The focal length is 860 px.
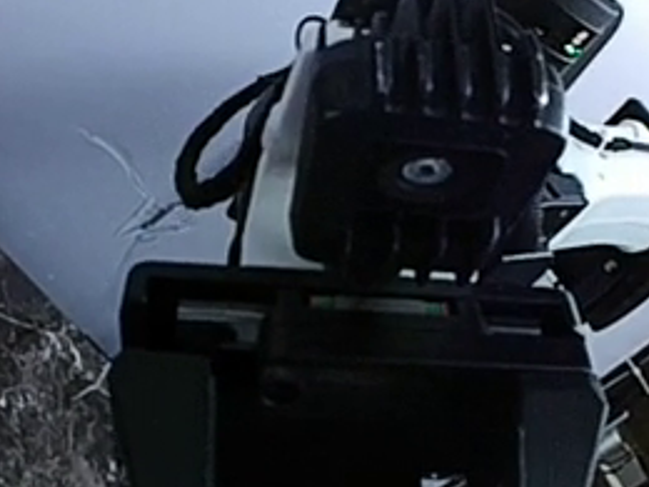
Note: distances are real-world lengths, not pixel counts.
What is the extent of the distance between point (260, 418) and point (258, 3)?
56.8cm

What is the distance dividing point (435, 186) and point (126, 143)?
0.634 m

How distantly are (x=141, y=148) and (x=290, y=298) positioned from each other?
58.5 centimetres

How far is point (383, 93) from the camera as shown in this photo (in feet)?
0.380

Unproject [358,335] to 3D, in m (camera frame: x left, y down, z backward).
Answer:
(-0.007, 0.018, -0.171)

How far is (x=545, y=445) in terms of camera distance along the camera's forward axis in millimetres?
160

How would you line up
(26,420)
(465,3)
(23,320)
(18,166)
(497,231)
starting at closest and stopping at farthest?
(465,3) < (497,231) < (26,420) < (23,320) < (18,166)

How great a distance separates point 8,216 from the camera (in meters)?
0.747

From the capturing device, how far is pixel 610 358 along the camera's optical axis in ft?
2.664

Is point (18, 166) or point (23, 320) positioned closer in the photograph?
point (23, 320)

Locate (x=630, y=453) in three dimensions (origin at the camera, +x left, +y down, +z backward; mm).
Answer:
(-327, 215, -851)

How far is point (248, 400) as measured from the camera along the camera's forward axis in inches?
7.22

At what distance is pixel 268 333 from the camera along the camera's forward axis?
0.172 metres

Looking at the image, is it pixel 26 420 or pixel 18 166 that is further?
pixel 18 166

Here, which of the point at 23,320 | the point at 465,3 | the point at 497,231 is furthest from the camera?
the point at 23,320

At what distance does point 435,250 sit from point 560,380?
0.037 meters

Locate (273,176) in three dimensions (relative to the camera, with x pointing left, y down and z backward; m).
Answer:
(0.013, -0.017, -0.215)

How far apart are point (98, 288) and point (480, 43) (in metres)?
0.698

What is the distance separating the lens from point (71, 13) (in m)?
0.695

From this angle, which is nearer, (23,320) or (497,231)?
(497,231)

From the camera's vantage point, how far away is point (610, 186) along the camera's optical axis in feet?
1.270

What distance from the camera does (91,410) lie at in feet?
2.128
